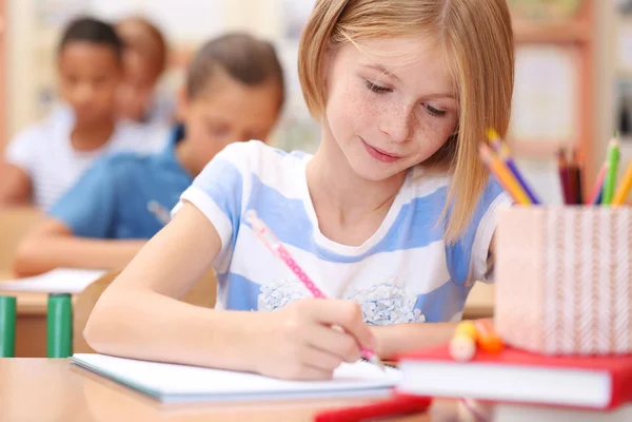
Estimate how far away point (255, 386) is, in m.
1.28
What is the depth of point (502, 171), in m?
1.17
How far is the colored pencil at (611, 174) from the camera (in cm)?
119.0
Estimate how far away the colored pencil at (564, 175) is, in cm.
118.7
